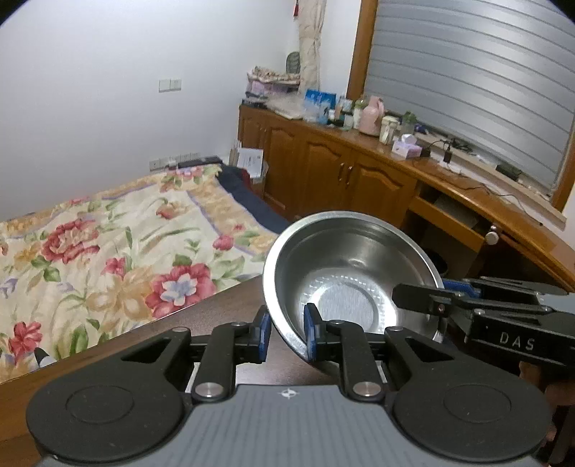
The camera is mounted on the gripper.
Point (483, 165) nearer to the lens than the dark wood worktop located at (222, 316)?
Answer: no
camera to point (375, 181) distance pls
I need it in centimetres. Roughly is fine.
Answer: 116 centimetres
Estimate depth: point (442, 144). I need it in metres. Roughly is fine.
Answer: 1.17 metres
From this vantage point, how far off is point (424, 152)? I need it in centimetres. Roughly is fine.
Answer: 121 centimetres
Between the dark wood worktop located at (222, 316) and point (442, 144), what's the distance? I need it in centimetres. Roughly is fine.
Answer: 138 centimetres
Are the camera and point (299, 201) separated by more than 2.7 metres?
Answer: no
